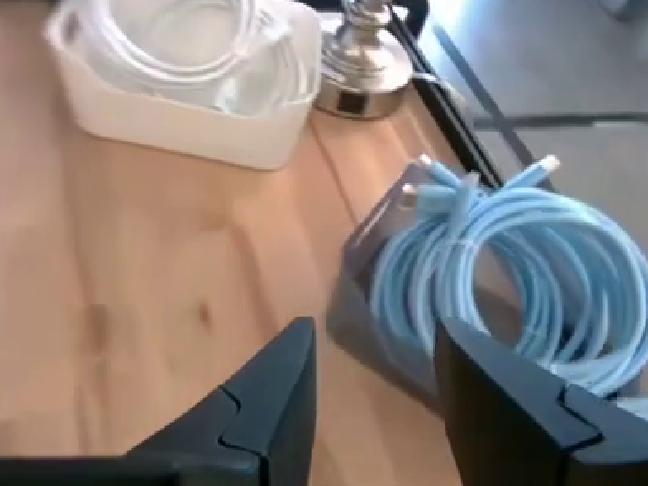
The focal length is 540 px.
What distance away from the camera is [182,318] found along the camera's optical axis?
362mm

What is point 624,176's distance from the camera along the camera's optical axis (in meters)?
2.097

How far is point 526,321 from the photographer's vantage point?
0.376 metres

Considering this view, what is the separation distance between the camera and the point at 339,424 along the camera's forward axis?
34.5 cm

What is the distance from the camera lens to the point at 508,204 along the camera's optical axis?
339 millimetres

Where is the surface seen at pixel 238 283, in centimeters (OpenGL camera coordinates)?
(-6.1, -2.9, -38.9)

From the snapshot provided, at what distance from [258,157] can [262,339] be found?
15.6 centimetres

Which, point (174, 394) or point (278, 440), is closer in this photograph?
point (278, 440)

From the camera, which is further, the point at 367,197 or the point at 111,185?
the point at 367,197

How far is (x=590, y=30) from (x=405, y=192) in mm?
2955

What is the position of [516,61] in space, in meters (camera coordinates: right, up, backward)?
(0.865, 0.811, -2.409)

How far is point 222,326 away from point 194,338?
0.066 feet

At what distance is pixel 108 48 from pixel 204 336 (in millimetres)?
225

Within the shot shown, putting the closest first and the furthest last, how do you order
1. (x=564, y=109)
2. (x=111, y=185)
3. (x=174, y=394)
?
(x=174, y=394), (x=111, y=185), (x=564, y=109)

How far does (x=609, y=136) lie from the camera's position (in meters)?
2.236

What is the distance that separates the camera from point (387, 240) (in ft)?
1.191

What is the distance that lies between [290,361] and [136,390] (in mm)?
275

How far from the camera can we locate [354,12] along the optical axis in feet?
1.623

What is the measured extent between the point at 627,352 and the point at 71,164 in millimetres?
407

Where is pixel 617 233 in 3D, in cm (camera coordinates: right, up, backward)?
(18.7, 0.6, -33.8)

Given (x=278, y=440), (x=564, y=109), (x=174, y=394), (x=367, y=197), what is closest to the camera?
(x=278, y=440)

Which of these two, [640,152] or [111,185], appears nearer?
[111,185]

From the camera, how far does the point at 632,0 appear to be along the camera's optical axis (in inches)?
115.37
